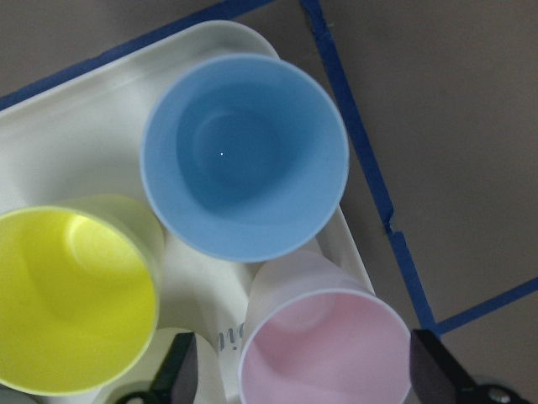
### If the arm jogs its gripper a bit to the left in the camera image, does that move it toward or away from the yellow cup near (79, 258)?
Toward.

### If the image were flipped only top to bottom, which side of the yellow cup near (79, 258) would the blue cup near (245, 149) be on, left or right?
Right.

